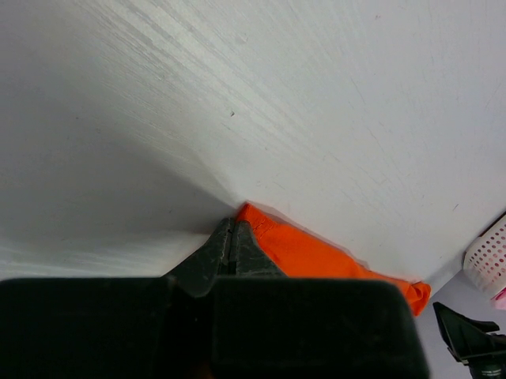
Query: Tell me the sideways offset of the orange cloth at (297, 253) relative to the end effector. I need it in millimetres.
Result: 38mm right, roughly.
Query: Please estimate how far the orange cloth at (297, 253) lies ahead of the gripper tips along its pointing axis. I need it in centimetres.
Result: 1.6cm.
